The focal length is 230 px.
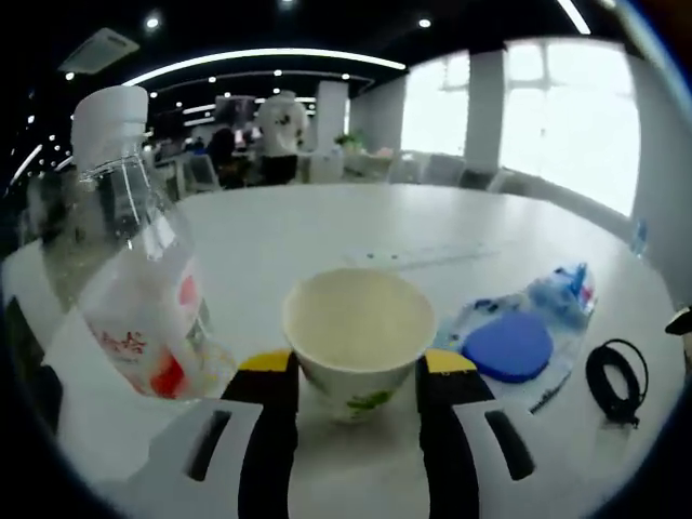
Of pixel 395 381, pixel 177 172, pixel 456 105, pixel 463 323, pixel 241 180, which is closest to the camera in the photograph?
pixel 395 381

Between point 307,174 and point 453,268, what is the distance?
278.8 cm

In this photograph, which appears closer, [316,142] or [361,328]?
[361,328]

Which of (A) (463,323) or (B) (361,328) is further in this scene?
(A) (463,323)

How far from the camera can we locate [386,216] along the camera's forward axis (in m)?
0.482

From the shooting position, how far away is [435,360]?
86 millimetres

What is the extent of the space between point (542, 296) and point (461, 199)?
0.627 metres

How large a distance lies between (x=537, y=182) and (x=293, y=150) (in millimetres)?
2630

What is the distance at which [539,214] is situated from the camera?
0.764m

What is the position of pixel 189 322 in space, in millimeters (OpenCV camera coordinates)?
(-59, 25, 63)

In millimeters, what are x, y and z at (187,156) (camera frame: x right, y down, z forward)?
(-2302, -1327, 2308)

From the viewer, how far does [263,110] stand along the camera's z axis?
73.52 inches

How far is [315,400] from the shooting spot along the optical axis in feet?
0.416

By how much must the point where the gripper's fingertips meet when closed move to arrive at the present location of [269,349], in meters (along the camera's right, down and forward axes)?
(-0.066, 0.026, 0.038)

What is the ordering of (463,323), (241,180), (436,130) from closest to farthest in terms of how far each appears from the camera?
(463,323) → (241,180) → (436,130)

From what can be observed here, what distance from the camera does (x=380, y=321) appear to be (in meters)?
0.121

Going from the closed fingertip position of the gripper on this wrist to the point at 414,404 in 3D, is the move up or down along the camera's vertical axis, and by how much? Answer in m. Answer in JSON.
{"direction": "down", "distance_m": 0.051}

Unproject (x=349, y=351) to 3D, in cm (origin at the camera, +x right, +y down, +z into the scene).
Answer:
(-0.4, 5.8, 12.7)

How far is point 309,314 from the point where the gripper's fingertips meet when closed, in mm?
30

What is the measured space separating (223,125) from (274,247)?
9.766 feet

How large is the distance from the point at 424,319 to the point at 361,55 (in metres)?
4.344

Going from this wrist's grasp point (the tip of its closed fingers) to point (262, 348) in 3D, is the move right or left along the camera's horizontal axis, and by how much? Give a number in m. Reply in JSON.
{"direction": "left", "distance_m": 0.072}

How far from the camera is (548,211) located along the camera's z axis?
920mm

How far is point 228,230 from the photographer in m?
0.370

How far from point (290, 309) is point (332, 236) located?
27.5 centimetres

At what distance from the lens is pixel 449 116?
2.804m

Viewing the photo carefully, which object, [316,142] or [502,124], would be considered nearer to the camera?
[502,124]
